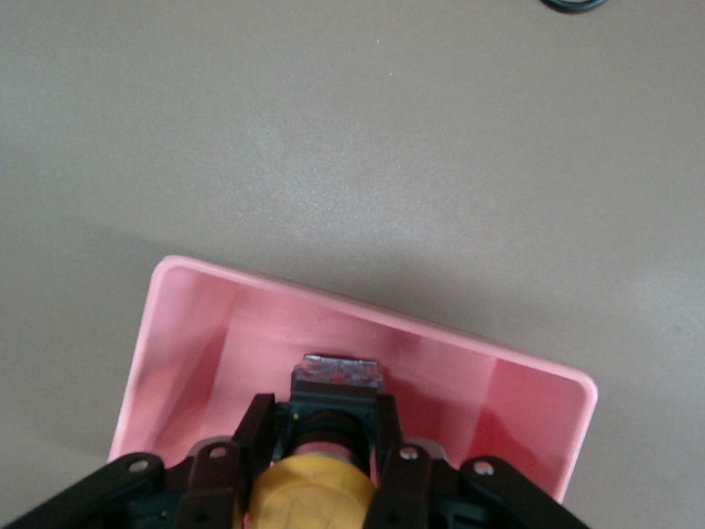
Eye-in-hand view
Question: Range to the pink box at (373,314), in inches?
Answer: About 5.4 inches from the camera.

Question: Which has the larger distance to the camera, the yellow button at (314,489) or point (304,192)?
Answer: That's point (304,192).

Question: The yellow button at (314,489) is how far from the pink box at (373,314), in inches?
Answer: The distance is about 2.1 inches.

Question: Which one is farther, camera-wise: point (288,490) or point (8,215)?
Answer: It's point (8,215).

